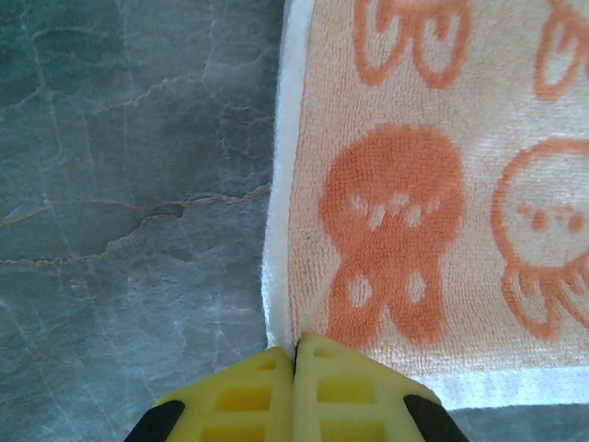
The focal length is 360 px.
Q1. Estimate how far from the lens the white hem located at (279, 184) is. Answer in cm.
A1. around 10.8 cm

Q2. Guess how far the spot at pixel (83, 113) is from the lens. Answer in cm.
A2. around 9.7 cm

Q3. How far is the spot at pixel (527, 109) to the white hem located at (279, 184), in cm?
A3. around 8.1 cm

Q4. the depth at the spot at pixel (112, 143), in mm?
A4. around 101 mm

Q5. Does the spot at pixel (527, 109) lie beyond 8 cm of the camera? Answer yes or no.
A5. yes

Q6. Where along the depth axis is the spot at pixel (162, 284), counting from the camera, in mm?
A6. around 113 mm

